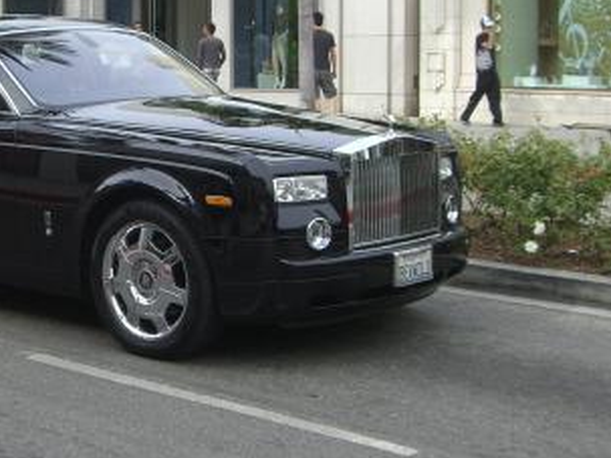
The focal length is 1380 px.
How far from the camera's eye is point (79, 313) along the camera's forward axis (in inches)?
324

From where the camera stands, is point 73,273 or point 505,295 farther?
point 505,295

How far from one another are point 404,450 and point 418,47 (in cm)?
1887

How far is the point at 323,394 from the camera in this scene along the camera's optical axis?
6567 mm

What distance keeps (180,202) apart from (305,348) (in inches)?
46.3

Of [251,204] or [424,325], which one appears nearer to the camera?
[251,204]

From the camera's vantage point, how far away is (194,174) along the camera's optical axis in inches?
271

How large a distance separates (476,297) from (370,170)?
224cm

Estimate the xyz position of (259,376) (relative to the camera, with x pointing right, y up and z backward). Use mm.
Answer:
(-231, -730, -6858)

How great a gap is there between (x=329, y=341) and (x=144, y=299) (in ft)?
3.68

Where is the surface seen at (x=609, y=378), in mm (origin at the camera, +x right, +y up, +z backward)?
(1523, -749, -7097)

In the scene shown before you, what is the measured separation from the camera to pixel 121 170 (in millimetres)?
7135

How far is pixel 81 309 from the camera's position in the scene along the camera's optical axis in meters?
8.33

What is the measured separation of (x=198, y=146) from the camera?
700 cm

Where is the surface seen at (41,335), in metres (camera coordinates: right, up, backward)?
(-1.47, -0.60, -7.63)

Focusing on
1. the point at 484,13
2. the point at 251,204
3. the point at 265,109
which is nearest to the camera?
the point at 251,204

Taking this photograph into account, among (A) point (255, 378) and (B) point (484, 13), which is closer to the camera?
(A) point (255, 378)

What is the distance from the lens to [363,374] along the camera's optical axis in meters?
6.98

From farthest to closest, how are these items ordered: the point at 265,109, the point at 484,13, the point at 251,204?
1. the point at 484,13
2. the point at 265,109
3. the point at 251,204

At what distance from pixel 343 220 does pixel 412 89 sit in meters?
17.4

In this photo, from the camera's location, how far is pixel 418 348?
7585 mm

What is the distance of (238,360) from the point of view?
717 centimetres

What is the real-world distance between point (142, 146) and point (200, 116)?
1.89 ft
